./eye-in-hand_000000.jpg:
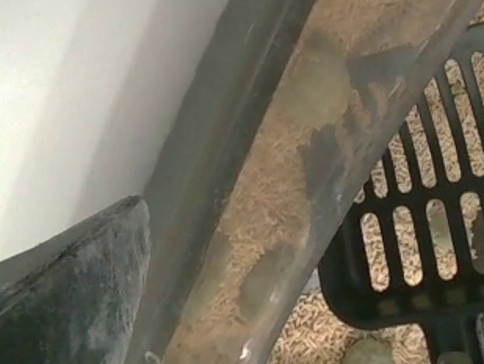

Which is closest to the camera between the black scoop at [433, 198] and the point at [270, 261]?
point at [270, 261]

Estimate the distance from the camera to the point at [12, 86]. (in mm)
207

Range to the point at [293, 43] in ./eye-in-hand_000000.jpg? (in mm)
188

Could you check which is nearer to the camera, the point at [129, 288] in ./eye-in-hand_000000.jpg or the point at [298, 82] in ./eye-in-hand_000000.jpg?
point at [129, 288] in ./eye-in-hand_000000.jpg

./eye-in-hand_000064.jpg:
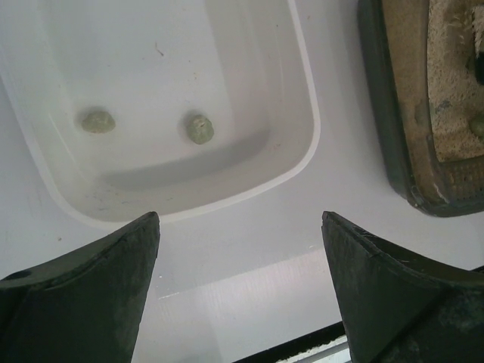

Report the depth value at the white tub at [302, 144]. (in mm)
325

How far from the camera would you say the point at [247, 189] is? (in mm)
300

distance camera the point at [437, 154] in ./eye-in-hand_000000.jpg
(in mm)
242

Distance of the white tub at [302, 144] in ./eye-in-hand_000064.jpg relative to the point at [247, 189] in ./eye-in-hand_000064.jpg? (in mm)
82

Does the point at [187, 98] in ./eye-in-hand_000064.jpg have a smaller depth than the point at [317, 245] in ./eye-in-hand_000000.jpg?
No

